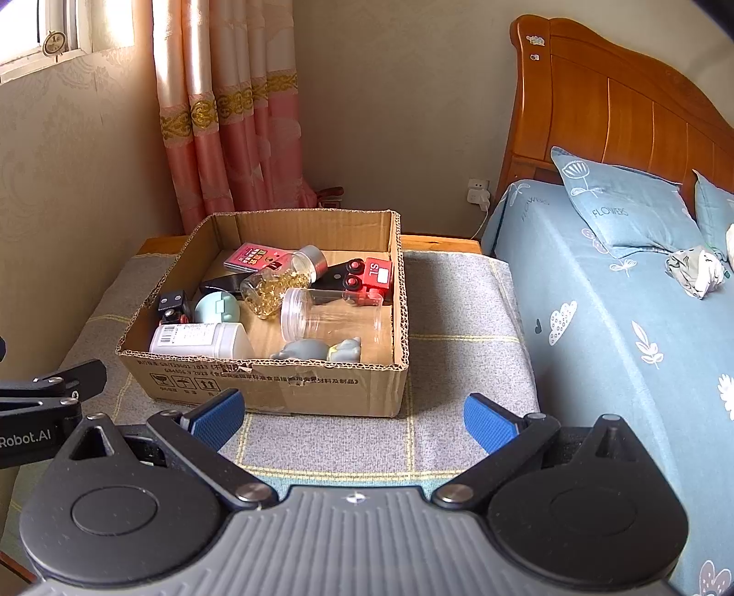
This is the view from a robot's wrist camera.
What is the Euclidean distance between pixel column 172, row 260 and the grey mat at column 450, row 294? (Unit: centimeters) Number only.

39.7

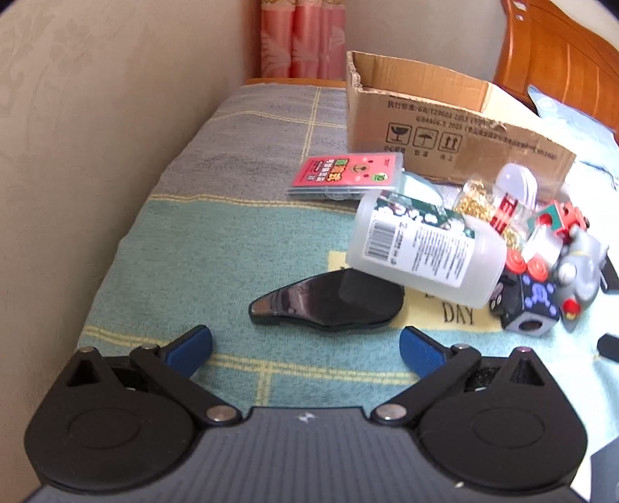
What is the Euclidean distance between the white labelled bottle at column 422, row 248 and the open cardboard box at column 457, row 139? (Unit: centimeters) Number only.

14.3

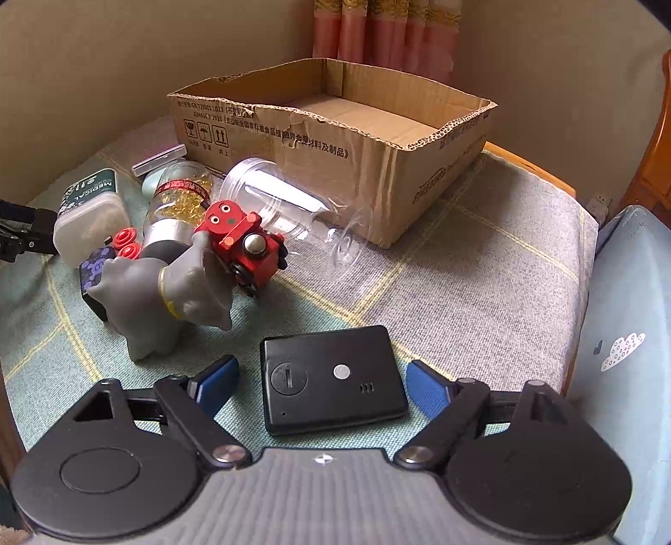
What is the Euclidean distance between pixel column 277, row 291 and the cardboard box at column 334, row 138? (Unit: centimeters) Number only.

9.7

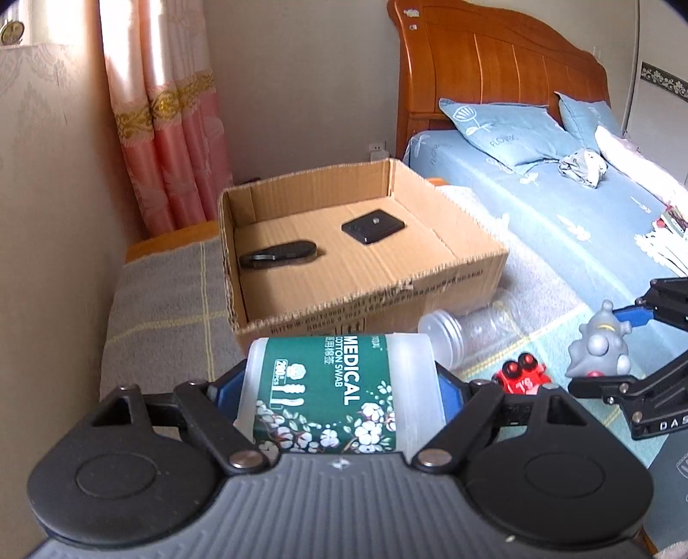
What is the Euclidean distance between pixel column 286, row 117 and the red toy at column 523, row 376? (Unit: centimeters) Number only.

119.9

